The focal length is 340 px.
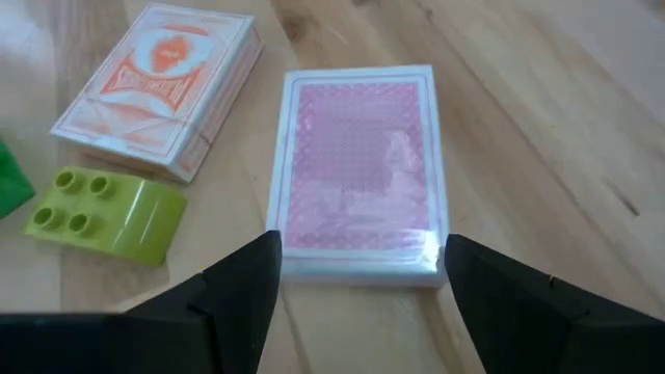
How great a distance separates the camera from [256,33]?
0.584 ft

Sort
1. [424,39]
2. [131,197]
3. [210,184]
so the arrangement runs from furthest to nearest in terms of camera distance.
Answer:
[424,39], [210,184], [131,197]

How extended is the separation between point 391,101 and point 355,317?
88 mm

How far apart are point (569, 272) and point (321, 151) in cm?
10.4

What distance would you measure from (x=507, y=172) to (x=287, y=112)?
98 millimetres

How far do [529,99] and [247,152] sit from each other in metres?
0.136

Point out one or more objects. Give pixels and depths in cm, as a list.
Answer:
- pink-backed card deck [357, 165]: 13.0 cm

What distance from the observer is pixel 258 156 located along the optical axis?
16.1cm

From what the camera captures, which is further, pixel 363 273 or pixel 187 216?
pixel 187 216

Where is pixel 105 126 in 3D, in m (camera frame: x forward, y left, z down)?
(0.154, 0.104, -0.028)

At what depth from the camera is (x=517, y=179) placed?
0.466 feet

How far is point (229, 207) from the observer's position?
0.151 meters

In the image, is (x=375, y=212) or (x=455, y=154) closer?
(x=375, y=212)

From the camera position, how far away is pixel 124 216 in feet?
0.433

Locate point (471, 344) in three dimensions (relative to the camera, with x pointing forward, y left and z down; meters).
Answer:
(0.118, -0.049, 0.055)

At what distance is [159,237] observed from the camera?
0.458 feet

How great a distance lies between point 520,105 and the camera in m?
0.157

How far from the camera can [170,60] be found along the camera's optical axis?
16.6 cm
